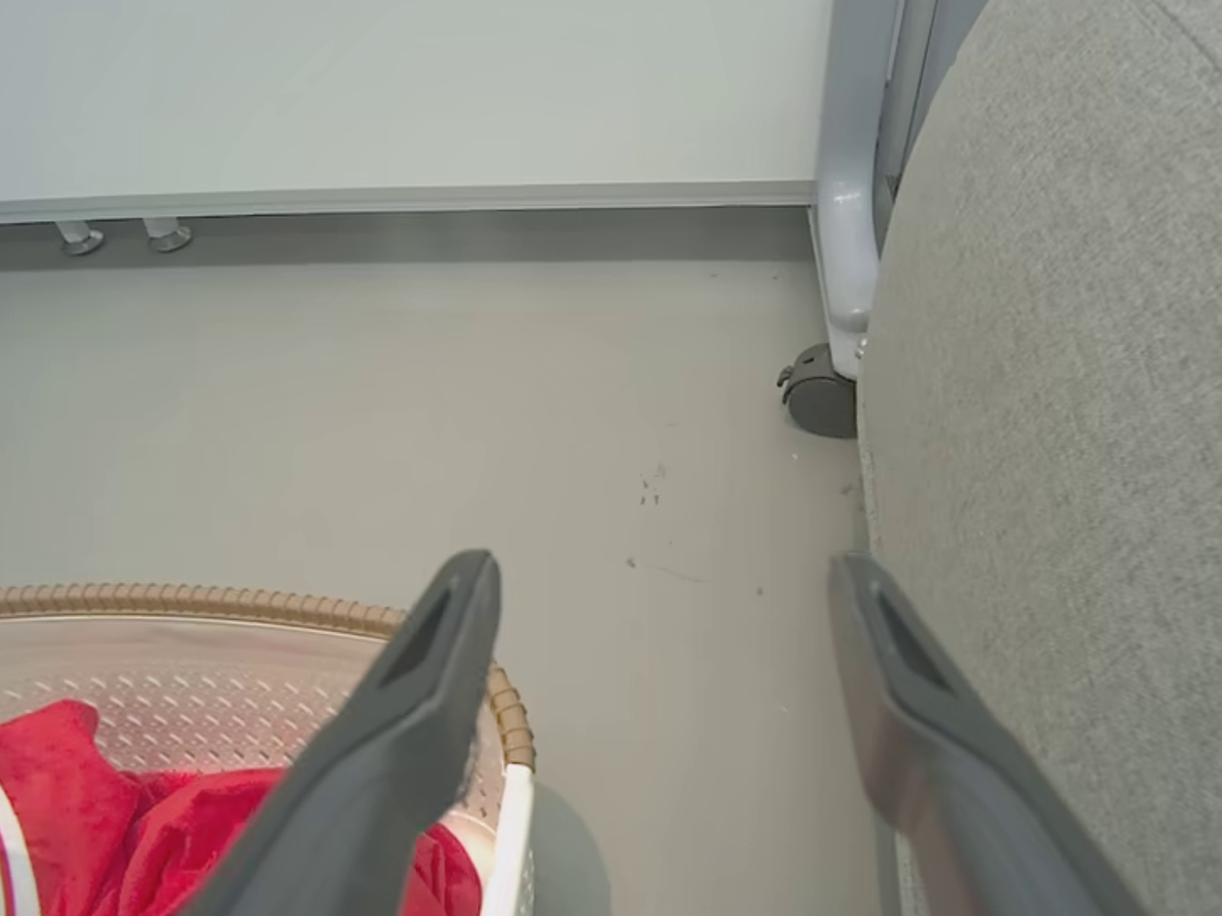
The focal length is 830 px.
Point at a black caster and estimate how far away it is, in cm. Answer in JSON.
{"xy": [817, 399], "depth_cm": 53.8}
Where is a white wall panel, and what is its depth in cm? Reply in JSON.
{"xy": [227, 41], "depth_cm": 56.9}
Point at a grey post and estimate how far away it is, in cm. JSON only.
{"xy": [861, 122], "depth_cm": 56.7}
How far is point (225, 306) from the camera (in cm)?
69.5
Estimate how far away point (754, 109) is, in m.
0.582
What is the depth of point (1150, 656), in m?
0.144
